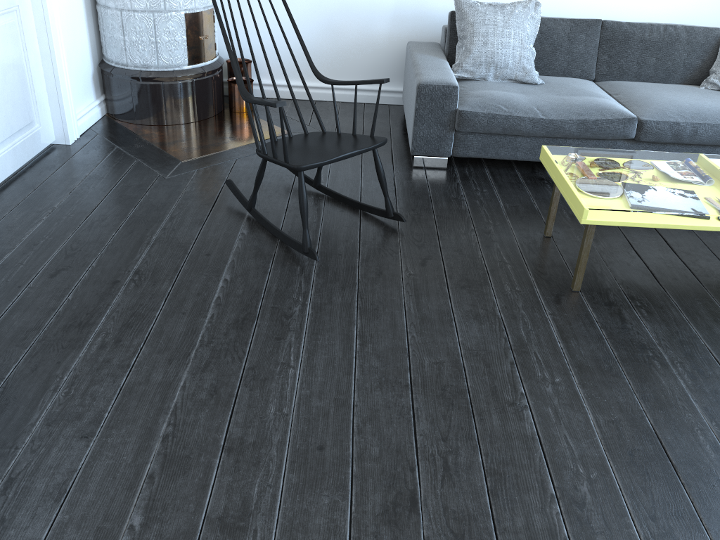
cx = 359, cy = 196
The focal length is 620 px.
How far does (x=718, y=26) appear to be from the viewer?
13.7 ft

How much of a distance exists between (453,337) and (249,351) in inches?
27.2

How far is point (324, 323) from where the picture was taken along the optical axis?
2.15 meters

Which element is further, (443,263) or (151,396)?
(443,263)

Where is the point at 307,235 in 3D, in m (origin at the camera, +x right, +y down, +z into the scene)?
(-0.21, 0.16, 2.47)

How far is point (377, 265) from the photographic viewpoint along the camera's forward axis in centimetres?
250

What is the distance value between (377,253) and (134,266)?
3.18 ft

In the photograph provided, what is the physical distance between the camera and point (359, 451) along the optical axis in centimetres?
167

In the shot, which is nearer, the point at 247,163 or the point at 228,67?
the point at 247,163

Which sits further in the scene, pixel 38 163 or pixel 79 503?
pixel 38 163

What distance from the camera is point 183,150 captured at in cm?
347

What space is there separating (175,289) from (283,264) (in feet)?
1.40

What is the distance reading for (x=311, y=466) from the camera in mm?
1616

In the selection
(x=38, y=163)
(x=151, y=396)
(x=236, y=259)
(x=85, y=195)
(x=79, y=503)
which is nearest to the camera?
(x=79, y=503)

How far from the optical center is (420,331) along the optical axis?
214 centimetres

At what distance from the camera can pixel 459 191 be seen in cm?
317

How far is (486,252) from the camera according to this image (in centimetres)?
264

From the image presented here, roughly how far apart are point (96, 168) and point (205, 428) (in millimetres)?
1929

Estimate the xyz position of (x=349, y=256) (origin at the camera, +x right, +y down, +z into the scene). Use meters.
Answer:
(-0.04, 0.25, 2.55)

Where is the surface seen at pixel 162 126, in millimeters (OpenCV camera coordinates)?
(-1207, -424, 3788)

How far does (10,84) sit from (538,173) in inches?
108

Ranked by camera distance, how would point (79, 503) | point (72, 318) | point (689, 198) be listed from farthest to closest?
point (689, 198) → point (72, 318) → point (79, 503)

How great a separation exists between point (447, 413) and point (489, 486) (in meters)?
0.26
